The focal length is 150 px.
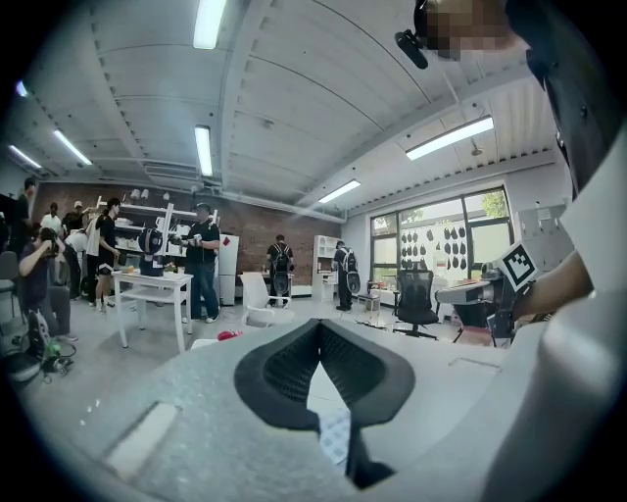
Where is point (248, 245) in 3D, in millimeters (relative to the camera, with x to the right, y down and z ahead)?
(-1760, 9, 3625)

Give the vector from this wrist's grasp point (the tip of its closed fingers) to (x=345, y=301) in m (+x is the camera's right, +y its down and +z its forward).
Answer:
(0.647, 1.223, 3.084)

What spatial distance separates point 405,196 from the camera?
125.79 inches

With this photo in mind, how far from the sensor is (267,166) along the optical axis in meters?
2.655

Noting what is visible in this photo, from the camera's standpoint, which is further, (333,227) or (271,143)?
(333,227)

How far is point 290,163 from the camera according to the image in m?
2.567

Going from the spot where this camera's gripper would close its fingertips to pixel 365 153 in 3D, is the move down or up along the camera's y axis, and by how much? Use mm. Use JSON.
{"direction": "up", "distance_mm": 1453}

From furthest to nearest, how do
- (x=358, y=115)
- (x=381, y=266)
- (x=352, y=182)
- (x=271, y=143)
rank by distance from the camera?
(x=381, y=266)
(x=352, y=182)
(x=271, y=143)
(x=358, y=115)

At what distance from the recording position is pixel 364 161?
238.7cm

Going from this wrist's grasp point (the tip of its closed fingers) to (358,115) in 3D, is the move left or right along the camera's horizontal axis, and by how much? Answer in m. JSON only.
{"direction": "right", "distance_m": 0.520}

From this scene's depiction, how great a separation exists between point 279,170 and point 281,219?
5.190 ft

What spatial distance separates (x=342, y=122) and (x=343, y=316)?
130.73 inches

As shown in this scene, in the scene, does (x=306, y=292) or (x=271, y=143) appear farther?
(x=306, y=292)

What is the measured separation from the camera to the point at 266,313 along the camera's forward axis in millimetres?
1327

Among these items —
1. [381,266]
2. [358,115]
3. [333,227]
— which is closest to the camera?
[358,115]

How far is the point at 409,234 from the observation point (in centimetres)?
341.5

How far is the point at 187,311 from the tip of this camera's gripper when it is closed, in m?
2.262

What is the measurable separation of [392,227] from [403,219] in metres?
0.384

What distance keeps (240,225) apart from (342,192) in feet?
8.645

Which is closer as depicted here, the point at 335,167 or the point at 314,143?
the point at 314,143

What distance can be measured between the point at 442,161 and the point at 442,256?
69.34 inches

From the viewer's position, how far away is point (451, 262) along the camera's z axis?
8.157ft

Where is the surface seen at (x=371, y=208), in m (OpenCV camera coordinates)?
(1.602, -1.070, 4.067)

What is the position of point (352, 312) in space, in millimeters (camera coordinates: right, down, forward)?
(783, 1469, 3024)

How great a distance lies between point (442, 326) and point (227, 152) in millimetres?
4705

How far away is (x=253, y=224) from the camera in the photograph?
3.727m

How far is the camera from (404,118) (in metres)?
1.387
